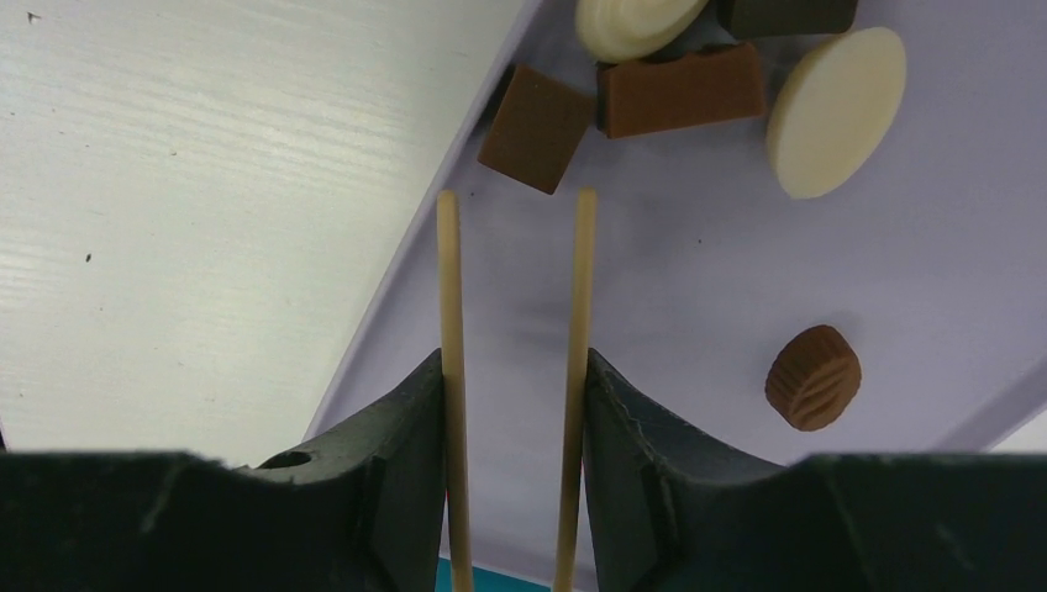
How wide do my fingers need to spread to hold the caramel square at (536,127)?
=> 20 mm
